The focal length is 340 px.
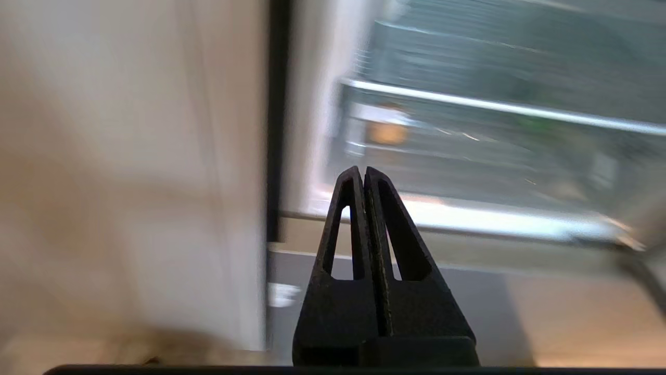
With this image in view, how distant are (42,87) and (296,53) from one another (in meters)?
0.295

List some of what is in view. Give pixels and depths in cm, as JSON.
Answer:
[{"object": "fridge drawer", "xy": [468, 130], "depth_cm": 42.9}]

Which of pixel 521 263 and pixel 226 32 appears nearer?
pixel 226 32

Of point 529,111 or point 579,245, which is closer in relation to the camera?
point 529,111

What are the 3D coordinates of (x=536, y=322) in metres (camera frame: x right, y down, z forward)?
(0.414, 0.273, 0.675)

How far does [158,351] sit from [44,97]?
2.956ft

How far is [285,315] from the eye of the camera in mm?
634

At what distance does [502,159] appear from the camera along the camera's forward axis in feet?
1.529

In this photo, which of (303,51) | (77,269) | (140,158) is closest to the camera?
(303,51)

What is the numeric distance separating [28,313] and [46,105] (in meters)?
0.754

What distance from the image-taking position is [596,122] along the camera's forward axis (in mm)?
422

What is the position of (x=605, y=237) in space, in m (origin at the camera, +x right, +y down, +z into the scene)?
(0.461, 0.085, 0.562)

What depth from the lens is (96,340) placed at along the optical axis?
3.333 feet

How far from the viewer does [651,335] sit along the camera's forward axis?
953 mm

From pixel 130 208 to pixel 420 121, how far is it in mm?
462

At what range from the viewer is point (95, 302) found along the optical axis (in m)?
0.811

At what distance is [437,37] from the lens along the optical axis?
0.343 m

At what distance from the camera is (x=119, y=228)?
58.0cm
